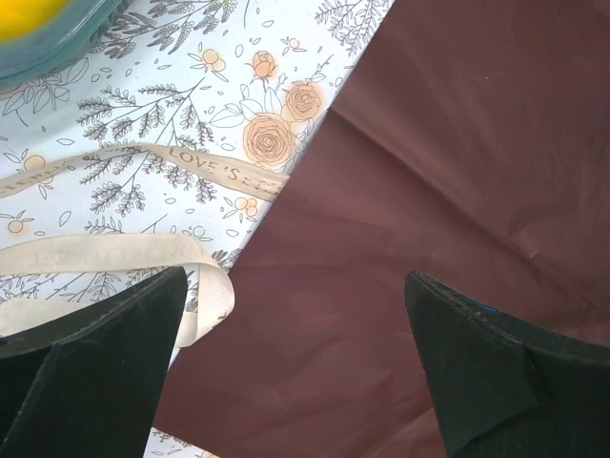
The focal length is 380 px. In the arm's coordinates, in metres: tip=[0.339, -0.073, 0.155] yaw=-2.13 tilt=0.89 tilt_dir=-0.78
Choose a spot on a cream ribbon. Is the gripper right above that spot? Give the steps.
Cream ribbon: pixel (111, 252)
Spot straight below the gripper: (248, 253)
Gap right in the image ≈ -0.095 m
Gap up in the image ≈ 0.001 m
Image right, in the arm's axes = (cos(yaw), sin(yaw)) = (cos(-2.13), sin(-2.13)) = (-0.531, -0.848)
Image up, in the arm's axes = (-sin(yaw), cos(yaw)) = (0.848, -0.531)
Move = gap right × image right + gap up × image up = -0.095 × (-0.531, -0.848) + 0.001 × (0.848, -0.531) = (0.051, 0.080) m
New position = tip + move = (0.339, -0.073) + (0.051, 0.080) = (0.390, 0.007) m
Length of the move = √(0.051² + 0.080²) = 0.095 m
Lined up (within 0.02 m)? 0.095 ≥ 0.02, so no
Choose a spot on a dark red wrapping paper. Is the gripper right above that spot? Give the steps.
Dark red wrapping paper: pixel (456, 162)
Spot straight below the gripper: (248, 253)
Gap right in the image ≈ 0.179 m
Gap up in the image ≈ 0.076 m
Image right, in the arm's axes = (cos(yaw), sin(yaw)) = (cos(-2.13), sin(-2.13)) = (-0.531, -0.848)
Image up, in the arm's axes = (-sin(yaw), cos(yaw)) = (0.848, -0.531)
Move = gap right × image right + gap up × image up = 0.179 × (-0.531, -0.848) + 0.076 × (0.848, -0.531) = (-0.031, -0.192) m
New position = tip + move = (0.339, -0.073) + (-0.031, -0.192) = (0.308, -0.265) m
Length of the move = √((-0.031)² + (-0.192)²) = 0.194 m
Lined up (within 0.02 m)? 0.194 ≥ 0.02, so no
